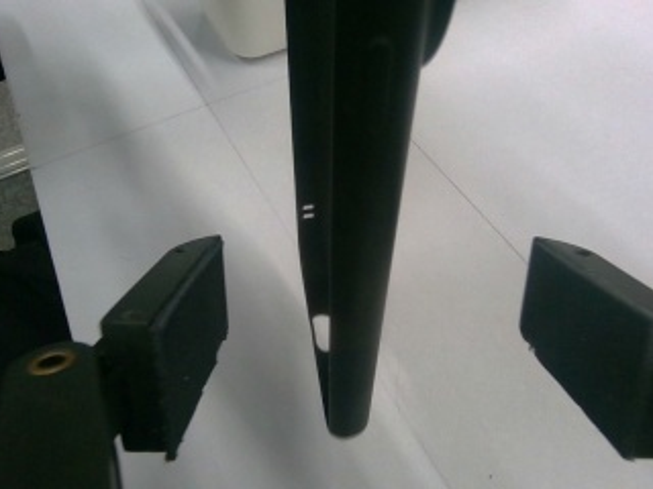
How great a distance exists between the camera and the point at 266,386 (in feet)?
0.608

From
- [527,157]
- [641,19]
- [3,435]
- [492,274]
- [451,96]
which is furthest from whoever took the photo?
[641,19]

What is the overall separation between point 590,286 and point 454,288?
0.433 feet

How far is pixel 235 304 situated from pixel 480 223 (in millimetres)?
129

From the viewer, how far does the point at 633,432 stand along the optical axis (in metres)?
0.069

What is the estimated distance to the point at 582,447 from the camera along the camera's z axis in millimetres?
169

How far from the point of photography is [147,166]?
0.831 feet

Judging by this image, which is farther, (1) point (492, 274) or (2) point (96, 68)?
(2) point (96, 68)

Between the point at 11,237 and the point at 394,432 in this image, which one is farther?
the point at 11,237

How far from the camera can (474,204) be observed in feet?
0.768

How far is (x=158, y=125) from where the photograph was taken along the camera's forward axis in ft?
0.888

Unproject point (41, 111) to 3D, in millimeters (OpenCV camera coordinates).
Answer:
(-179, -84, 279)

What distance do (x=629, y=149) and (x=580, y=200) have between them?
5.4cm

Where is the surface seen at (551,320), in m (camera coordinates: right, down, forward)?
(0.045, 0.015, 0.088)

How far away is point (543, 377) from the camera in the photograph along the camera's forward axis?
0.603 feet

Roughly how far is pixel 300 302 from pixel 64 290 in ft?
0.372

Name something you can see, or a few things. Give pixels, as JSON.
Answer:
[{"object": "case", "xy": [345, 204]}]

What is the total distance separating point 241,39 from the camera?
0.288 m
